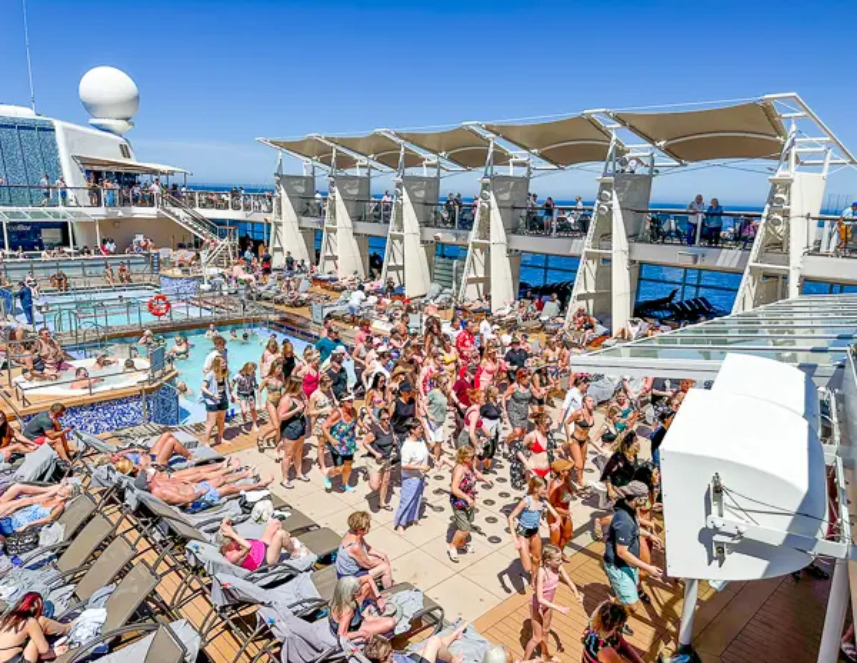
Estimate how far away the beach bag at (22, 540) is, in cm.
592.0
